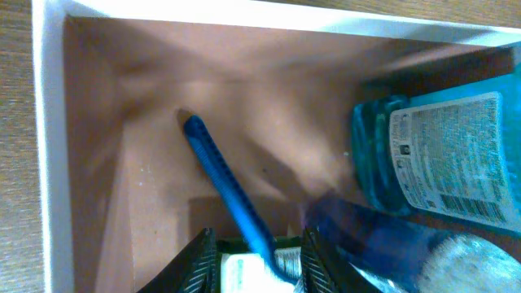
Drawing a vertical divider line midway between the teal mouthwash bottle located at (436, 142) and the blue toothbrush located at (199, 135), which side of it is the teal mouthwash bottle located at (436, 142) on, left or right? right
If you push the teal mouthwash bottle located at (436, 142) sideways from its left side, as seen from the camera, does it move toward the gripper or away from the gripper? away from the gripper
